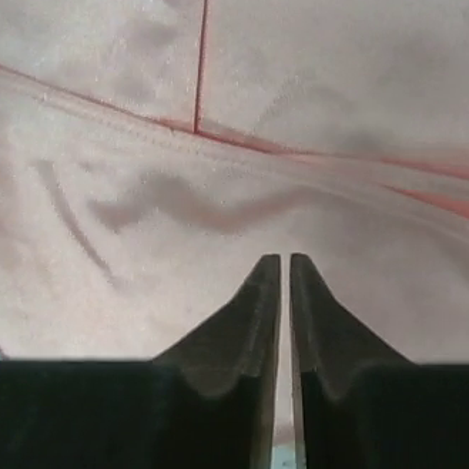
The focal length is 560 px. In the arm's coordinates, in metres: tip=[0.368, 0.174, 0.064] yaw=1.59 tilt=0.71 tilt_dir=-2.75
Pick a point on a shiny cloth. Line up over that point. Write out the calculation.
Shiny cloth: pixel (133, 71)
Going straight down, the gripper lands at: (327, 222)
Offset right in the picture: about -0.071 m
Offset up in the picture: about 0.050 m
Picture right, in the arm's axes = (cos(yaw), sin(yaw)) = (cos(1.59), sin(1.59)) = (-0.019, 1.000)
Picture up, in the arm's axes = (-sin(yaw), cos(yaw)) = (-1.000, -0.019)
Move = offset right * picture right + offset up * picture up = -0.071 * (-0.019, 1.000) + 0.050 * (-1.000, -0.019) = (-0.049, -0.072) m
Target = tip + move = (0.368, 0.174) + (-0.049, -0.072) = (0.319, 0.102) m
Length of the move = sqrt((-0.049)^2 + (-0.072)^2) = 0.087 m
Lined up before moving (within 0.02 m)? 0.087 >= 0.02, so no
